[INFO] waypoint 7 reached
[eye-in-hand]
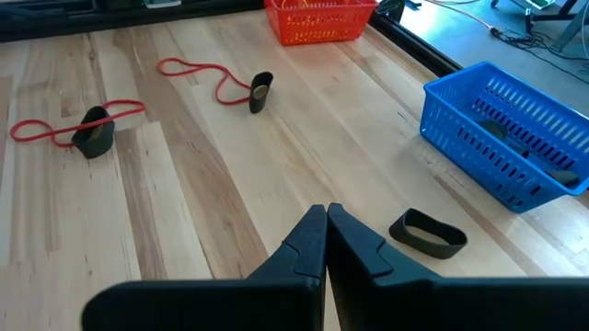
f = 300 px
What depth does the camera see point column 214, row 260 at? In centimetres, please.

Point column 214, row 260 has a depth from the camera of 22.2 cm.

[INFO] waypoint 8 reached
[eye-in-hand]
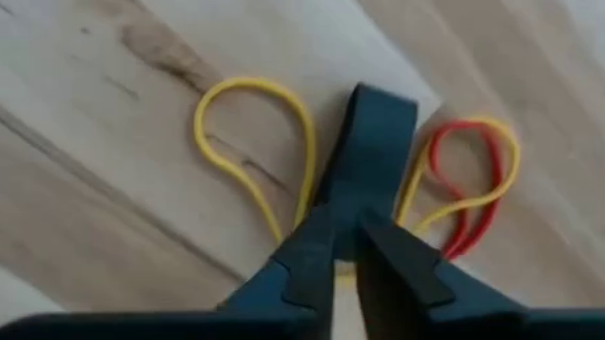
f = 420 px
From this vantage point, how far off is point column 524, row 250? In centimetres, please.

Measured from the camera, point column 524, row 250 is 15.9 cm away.

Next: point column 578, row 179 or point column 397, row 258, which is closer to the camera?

Of point column 578, row 179 and point column 397, row 258, the camera is closer to point column 397, row 258.

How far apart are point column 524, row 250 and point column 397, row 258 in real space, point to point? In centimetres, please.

Point column 524, row 250 and point column 397, row 258 sit about 10.9 cm from each other.

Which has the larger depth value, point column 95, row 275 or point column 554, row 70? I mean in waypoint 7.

Of the two, point column 95, row 275 and point column 554, row 70, the farther is point column 554, row 70.

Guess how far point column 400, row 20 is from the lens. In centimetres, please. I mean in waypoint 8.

The depth of point column 400, row 20 is 12.9 cm.

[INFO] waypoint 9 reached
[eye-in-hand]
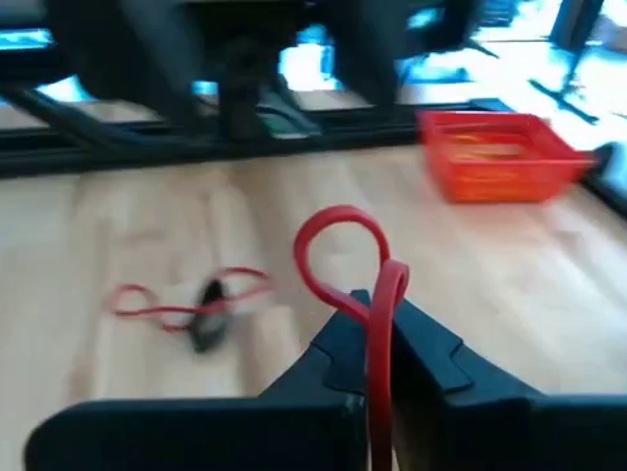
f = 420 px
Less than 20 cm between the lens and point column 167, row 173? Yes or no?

no

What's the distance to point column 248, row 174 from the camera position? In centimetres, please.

The range from the camera to point column 248, row 174 is 46.4 cm.

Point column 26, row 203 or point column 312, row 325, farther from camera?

When point column 26, row 203 and point column 312, row 325 are compared by camera distance, the farther is point column 26, row 203.

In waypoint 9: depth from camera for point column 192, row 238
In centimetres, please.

In camera coordinates, point column 192, row 238 has a depth of 38.0 cm.

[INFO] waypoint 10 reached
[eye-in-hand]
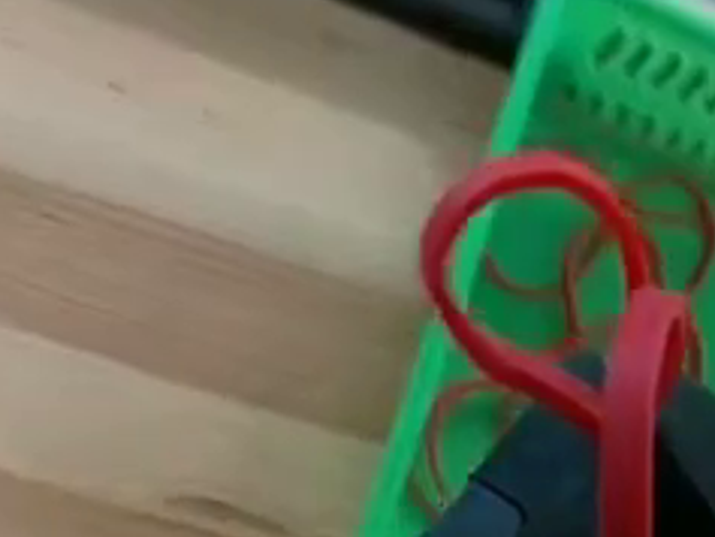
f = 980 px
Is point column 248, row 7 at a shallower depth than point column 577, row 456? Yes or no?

no

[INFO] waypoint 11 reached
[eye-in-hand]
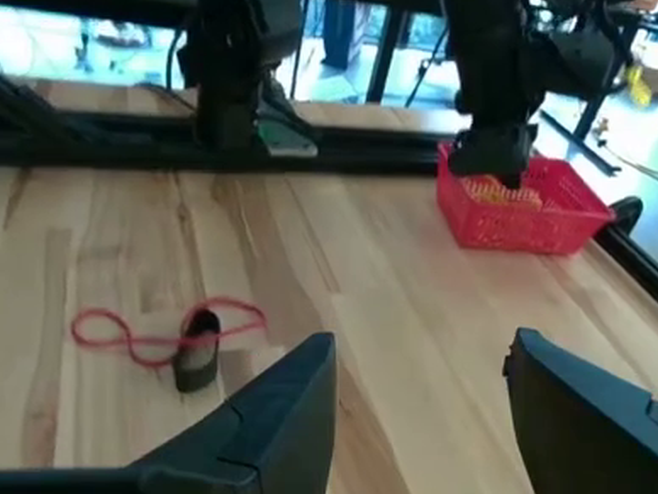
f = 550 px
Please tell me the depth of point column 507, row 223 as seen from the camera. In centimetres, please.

Along the camera's viewing axis, point column 507, row 223 is 48.6 cm out.

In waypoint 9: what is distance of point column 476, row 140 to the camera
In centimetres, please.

Along the camera's viewing axis, point column 476, row 140 is 49.5 cm out.

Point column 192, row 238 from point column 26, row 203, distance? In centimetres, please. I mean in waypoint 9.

Point column 26, row 203 lies at a distance from point column 192, row 238 of about 16.9 cm.

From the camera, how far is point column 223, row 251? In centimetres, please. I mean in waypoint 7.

Point column 223, row 251 has a depth from the camera of 22.6 cm.

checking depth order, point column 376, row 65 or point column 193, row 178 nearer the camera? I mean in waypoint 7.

Weighing point column 376, row 65 against point column 193, row 178 for camera distance, the nearer is point column 193, row 178.

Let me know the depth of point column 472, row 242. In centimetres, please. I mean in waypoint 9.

Seen from the camera, point column 472, row 242 lies at a depth of 39.0 cm.

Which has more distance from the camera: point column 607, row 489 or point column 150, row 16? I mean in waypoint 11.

From the camera's viewpoint, the farther of point column 150, row 16 and point column 607, row 489 is point column 150, row 16.

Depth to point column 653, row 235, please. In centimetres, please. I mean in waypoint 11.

The picture puts point column 653, row 235 at a depth of 243.2 cm.

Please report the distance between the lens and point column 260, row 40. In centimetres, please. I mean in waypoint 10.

Point column 260, row 40 appears at a camera distance of 23.7 cm.

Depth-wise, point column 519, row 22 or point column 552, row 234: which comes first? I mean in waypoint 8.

In the depth comparison of point column 519, row 22 and point column 552, row 234, the closer one is point column 519, row 22.

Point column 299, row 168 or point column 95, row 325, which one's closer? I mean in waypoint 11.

Of point column 95, row 325 and point column 299, row 168, nearest the camera position is point column 95, row 325.

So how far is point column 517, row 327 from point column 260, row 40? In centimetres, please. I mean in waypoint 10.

Taking depth into account, point column 517, row 327 and point column 260, row 40 are 9.1 cm apart.

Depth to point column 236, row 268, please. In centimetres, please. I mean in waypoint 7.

The distance between the lens and point column 236, row 268 is 21.9 cm.

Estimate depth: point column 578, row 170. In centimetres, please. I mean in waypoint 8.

Point column 578, row 170 appears at a camera distance of 15.4 cm.

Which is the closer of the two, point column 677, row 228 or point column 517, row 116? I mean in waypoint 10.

Between point column 677, row 228 and point column 517, row 116, the lens is nearest to point column 517, row 116.

